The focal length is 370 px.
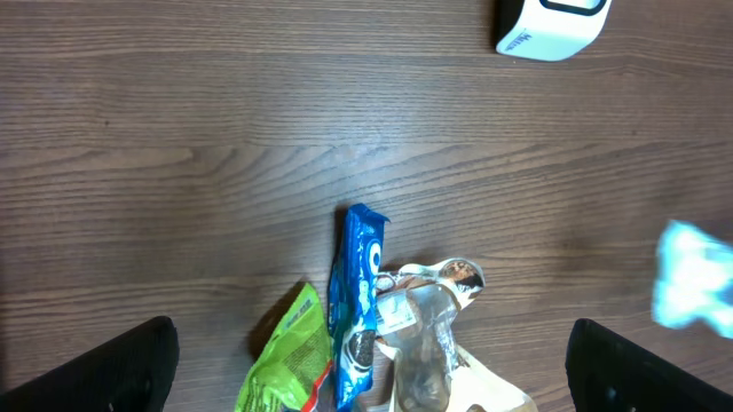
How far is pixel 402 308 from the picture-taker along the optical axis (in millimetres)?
350

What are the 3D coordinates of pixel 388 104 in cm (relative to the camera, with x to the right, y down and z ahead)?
(2.1, -10.5, 38.1)

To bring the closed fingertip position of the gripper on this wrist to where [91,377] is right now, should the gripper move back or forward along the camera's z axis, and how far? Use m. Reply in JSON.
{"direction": "back", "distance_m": 0.025}

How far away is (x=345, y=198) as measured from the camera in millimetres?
377

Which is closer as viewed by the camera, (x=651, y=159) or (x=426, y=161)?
(x=426, y=161)

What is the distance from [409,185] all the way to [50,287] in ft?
1.131

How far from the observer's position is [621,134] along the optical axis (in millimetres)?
440

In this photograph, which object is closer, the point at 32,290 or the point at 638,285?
the point at 32,290

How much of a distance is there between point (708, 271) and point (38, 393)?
0.457 m

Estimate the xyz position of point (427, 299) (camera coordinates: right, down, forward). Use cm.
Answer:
(5.5, 8.5, 34.5)

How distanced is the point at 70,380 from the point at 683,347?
638mm

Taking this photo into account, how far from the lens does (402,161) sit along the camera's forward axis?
1.270 feet

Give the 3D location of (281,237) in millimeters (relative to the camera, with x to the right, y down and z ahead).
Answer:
(-86, 30, 366)

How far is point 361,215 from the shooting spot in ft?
1.113

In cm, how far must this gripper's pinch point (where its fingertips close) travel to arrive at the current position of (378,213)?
29.1

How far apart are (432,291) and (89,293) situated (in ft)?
1.024

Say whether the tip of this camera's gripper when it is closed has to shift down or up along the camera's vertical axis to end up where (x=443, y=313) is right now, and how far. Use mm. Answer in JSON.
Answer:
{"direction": "down", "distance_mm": 64}

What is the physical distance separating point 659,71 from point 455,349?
41.7cm

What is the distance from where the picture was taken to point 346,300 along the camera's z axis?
0.345 meters

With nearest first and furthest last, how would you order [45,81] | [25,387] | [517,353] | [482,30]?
1. [25,387]
2. [45,81]
3. [482,30]
4. [517,353]

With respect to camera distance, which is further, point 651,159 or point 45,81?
point 651,159

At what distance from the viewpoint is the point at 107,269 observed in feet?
1.103

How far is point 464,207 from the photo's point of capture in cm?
40.4

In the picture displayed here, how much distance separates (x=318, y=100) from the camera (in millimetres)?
366

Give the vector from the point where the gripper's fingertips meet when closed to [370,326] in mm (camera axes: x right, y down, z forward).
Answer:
(3, 74, 238)

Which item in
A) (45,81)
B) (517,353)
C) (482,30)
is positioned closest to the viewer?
(45,81)

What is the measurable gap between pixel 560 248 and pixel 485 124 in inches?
6.78
